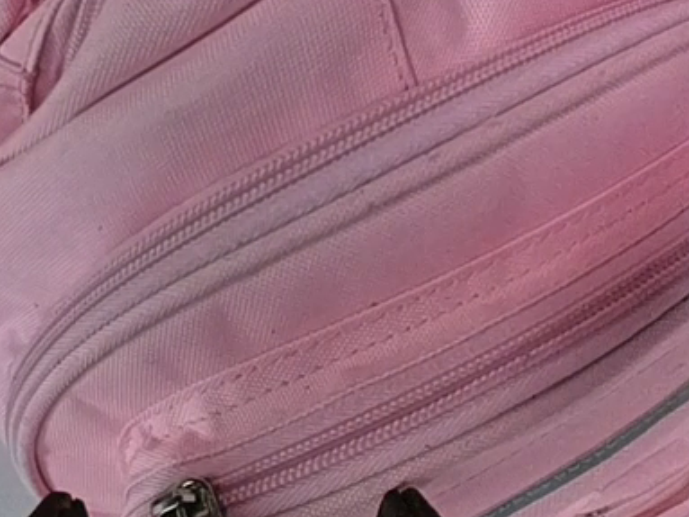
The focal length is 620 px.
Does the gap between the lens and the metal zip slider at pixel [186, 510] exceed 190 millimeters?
no

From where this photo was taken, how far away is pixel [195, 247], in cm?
I'd estimate 10.9 centimeters.

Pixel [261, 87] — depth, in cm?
Approximately 10.5 centimeters.

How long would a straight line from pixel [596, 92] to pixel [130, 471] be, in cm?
The distance is about 12.0 centimeters.

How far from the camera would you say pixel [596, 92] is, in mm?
About 111 millimeters.

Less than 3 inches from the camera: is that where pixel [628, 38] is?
no

